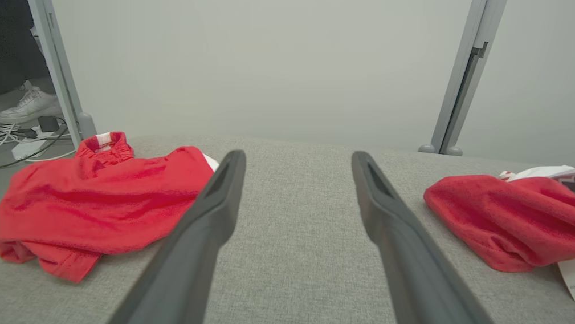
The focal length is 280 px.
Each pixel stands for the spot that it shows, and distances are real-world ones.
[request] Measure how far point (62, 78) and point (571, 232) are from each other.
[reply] roughly 1.107 m
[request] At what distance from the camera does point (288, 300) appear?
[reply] roughly 0.215 m
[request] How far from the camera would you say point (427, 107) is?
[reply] roughly 0.644 m
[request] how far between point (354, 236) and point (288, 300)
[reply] roughly 0.086 m
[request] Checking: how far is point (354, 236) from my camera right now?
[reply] roughly 0.264 m
